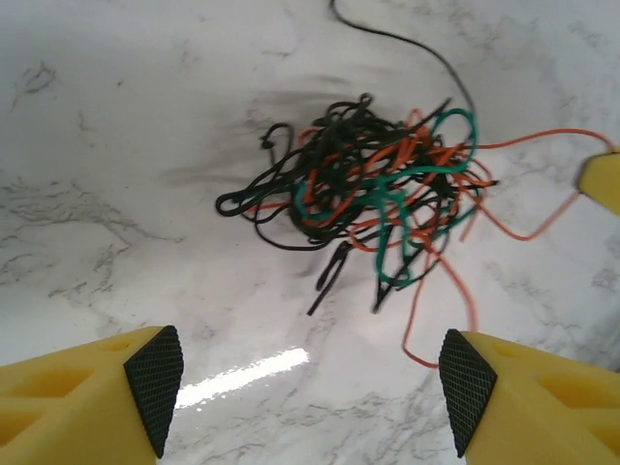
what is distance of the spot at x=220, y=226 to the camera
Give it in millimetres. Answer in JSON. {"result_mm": 174}
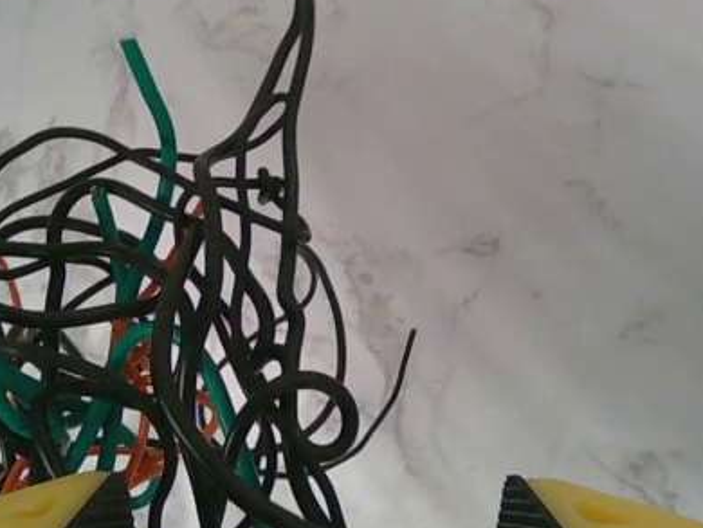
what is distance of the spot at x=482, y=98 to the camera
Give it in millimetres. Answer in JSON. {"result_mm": 270}
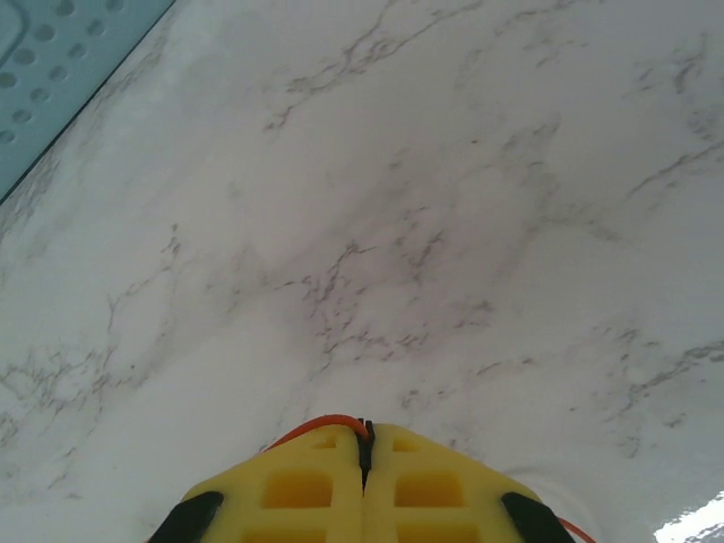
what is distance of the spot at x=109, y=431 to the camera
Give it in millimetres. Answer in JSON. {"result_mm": 217}
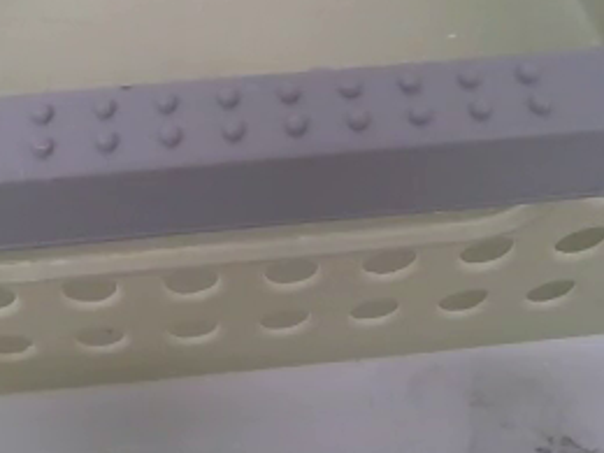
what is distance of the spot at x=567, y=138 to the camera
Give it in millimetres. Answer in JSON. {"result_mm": 97}
